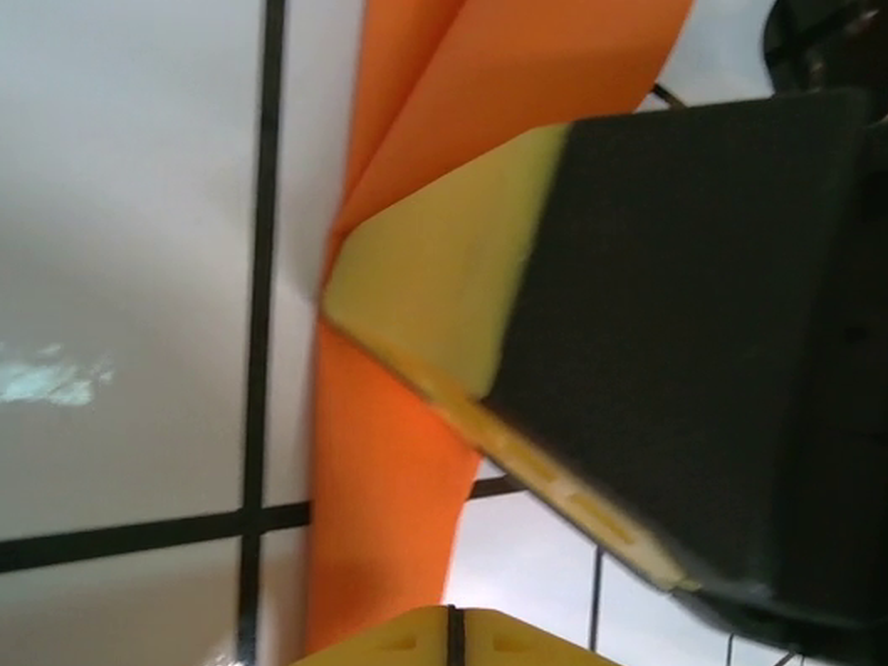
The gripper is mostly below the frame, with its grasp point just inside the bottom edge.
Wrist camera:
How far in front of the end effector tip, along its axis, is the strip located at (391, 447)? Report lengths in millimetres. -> I'd say 28 millimetres.
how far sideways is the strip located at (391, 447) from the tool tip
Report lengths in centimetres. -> Best guess: 1.1 centimetres to the left.
